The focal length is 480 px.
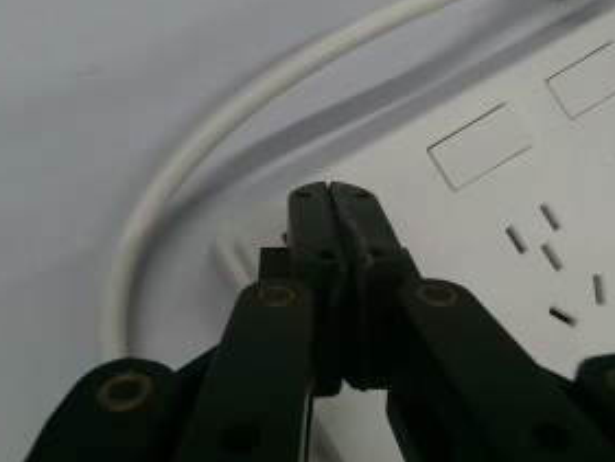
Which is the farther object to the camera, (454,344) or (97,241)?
(97,241)

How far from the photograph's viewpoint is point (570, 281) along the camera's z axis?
129 mm

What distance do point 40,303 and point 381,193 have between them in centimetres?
9.7

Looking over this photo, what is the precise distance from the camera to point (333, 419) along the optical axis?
0.372 ft

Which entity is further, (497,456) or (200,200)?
(200,200)

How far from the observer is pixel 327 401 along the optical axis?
11.4 cm

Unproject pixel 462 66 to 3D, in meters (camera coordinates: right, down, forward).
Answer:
(0.053, -0.057, 0.163)

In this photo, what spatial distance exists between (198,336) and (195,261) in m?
0.021

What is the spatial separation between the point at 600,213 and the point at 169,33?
0.454ft

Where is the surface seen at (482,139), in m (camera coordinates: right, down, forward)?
(0.048, -0.025, 0.130)

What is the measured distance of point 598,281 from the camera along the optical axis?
0.428 ft

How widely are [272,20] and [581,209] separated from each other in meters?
0.110

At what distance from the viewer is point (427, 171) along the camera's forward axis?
127 mm

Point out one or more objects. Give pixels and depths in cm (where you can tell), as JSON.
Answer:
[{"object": "power strip", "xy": [530, 209], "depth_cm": 13.0}, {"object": "cord", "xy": [193, 154]}, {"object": "small red switch", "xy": [285, 239]}]

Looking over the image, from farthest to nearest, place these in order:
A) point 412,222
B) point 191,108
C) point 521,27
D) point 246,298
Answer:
point 521,27, point 191,108, point 412,222, point 246,298

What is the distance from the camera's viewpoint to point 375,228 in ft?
0.282

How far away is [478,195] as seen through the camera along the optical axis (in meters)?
0.128

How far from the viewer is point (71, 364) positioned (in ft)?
0.419
